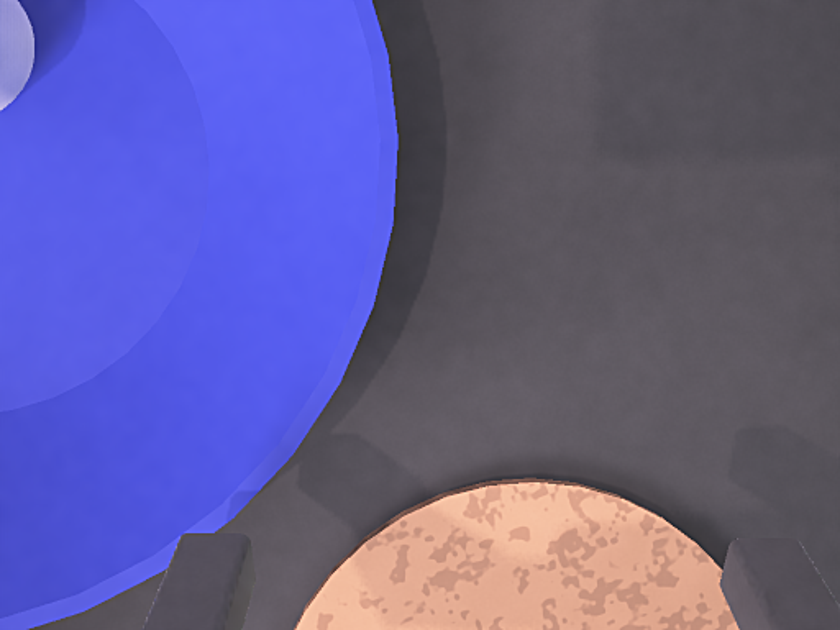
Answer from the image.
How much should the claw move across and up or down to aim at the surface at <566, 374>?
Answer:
Just 2 cm right and 1 cm up.
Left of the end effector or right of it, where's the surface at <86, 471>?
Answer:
Left, judging by the image.
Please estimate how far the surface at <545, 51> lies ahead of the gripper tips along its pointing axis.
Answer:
8 cm forward.
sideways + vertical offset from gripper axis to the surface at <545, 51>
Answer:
Move 1 cm right and 6 cm up to align with the surface at <545, 51>.
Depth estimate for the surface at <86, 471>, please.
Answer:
14 cm, roughly.
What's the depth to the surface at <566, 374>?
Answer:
That's 15 cm.
